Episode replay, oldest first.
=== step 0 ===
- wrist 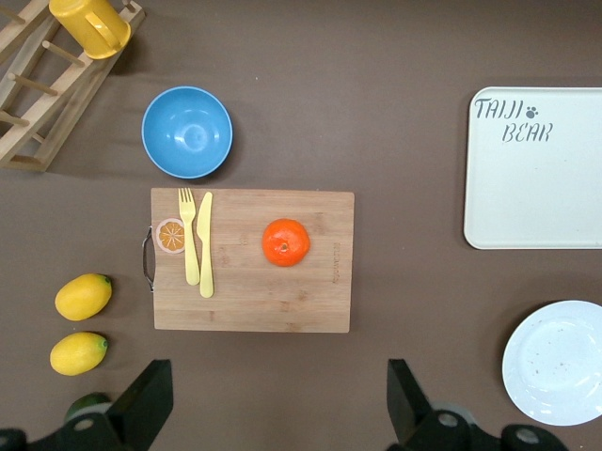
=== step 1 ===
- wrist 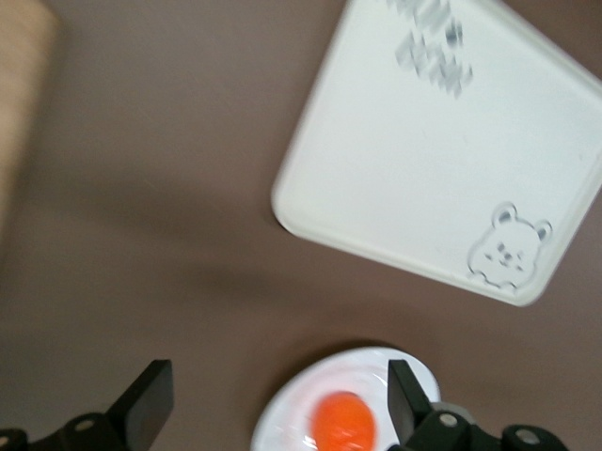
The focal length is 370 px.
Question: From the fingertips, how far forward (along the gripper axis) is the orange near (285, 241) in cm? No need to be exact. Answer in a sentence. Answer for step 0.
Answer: Measured along the approach axis, the fingertips are short of the orange near (285, 241) by 38 cm.

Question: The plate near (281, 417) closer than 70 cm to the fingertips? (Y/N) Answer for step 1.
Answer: Y

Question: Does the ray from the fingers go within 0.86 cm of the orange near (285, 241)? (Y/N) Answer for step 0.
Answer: N

